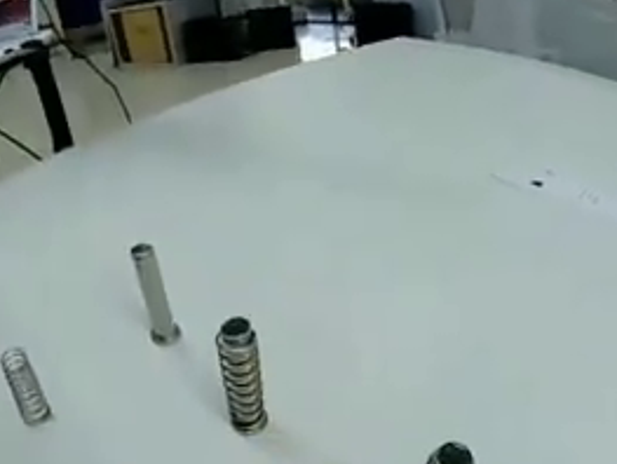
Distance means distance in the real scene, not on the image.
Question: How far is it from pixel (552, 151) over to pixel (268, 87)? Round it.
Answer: About 17in.

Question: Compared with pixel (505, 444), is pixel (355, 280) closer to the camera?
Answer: No.

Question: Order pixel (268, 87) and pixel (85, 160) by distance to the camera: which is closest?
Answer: Pixel (85, 160).

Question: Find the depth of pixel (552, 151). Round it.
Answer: About 19in.

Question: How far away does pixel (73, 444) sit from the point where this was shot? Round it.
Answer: About 8in.

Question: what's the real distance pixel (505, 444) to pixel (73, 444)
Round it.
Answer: About 8in.

